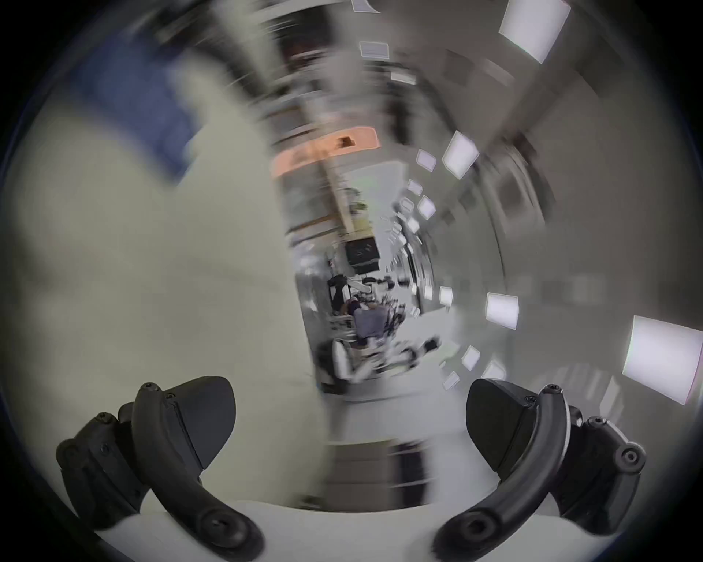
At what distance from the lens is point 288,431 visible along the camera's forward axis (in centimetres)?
61.4

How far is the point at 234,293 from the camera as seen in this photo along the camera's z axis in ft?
1.668

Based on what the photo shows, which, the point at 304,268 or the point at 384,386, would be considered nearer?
the point at 304,268

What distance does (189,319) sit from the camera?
1.082 ft

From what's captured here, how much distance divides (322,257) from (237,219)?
3141mm

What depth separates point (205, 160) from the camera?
16.43 inches

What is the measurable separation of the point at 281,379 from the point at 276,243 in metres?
0.549

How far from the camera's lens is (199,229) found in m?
0.395

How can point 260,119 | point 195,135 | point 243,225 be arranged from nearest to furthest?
point 195,135
point 243,225
point 260,119

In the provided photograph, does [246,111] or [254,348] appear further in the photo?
[246,111]

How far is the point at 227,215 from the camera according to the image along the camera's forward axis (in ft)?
1.689

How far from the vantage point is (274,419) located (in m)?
0.552

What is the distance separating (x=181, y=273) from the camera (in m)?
0.327

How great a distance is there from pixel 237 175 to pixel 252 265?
324 millimetres

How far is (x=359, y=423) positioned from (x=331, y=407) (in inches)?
22.01

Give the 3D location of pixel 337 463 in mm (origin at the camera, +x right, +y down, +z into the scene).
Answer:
(-71, 882, 750)

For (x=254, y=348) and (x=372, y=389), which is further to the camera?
(x=372, y=389)

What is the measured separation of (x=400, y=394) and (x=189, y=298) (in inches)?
132.42

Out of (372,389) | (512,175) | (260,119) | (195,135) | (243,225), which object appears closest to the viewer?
(195,135)

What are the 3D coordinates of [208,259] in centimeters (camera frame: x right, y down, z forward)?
(-34.0, -5.1, 41.8)

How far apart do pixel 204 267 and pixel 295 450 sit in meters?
0.738

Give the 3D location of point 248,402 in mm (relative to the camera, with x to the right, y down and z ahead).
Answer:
(-278, 327, 455)

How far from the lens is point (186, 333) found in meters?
0.314
